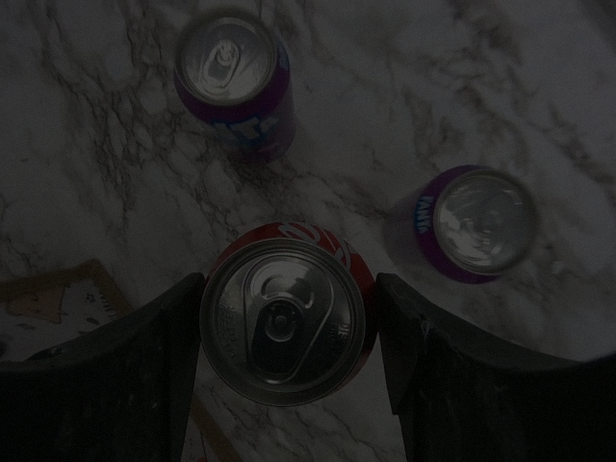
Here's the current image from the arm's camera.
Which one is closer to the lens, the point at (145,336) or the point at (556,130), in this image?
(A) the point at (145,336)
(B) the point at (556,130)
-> (A) the point at (145,336)
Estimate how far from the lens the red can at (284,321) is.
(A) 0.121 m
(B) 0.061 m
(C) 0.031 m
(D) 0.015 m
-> (A) 0.121 m
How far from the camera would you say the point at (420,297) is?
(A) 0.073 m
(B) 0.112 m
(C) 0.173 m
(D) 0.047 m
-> (B) 0.112 m
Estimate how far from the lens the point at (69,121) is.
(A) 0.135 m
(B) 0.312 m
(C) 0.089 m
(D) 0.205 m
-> (B) 0.312 m
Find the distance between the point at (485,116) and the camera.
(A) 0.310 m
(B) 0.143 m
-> (A) 0.310 m
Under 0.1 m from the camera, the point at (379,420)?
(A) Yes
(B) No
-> (B) No
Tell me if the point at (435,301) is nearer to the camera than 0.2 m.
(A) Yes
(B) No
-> (B) No
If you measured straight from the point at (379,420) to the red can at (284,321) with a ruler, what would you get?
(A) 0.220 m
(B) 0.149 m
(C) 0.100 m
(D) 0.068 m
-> (A) 0.220 m
